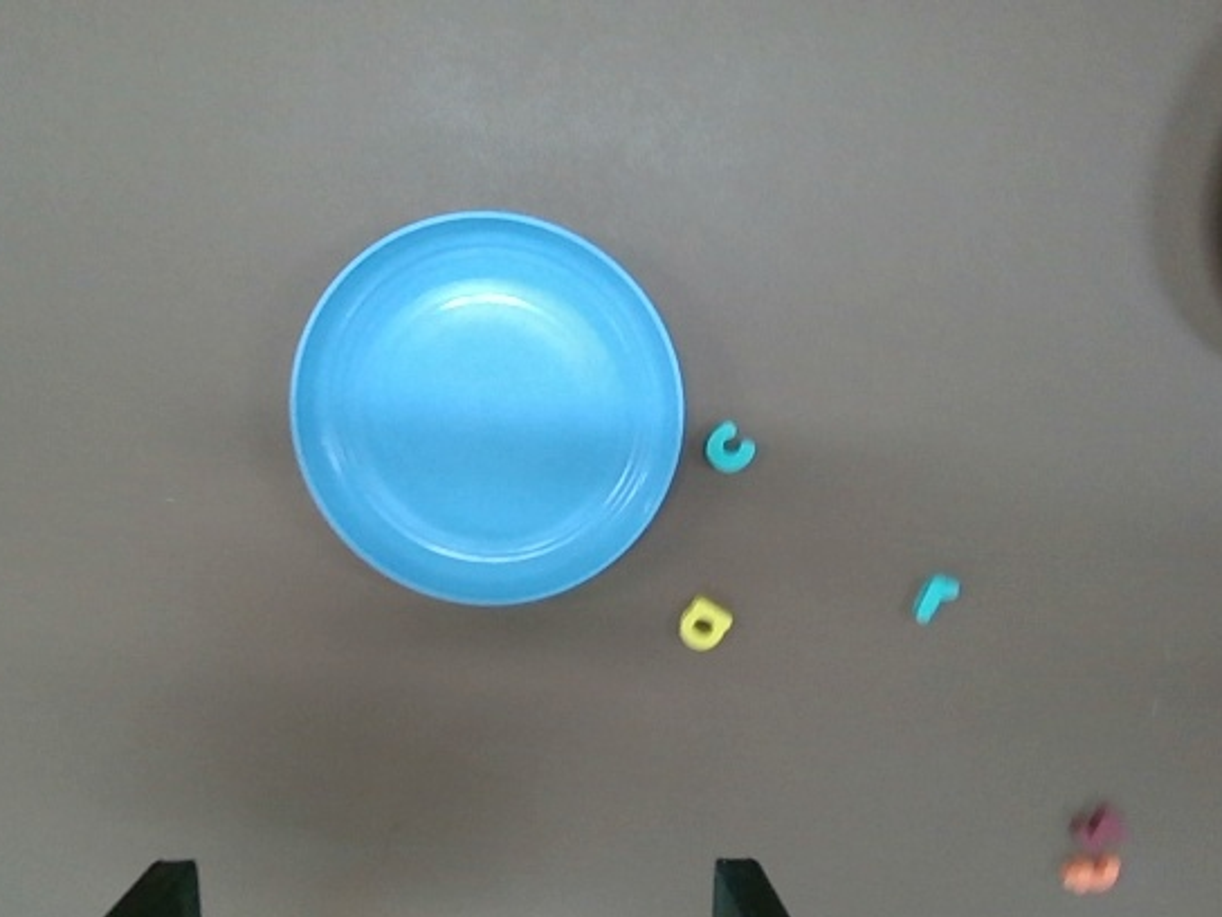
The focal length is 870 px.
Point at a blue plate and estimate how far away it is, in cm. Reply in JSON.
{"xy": [484, 403], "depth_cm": 45.6}
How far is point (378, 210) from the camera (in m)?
0.432
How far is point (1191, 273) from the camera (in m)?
0.418
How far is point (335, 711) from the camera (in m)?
0.522
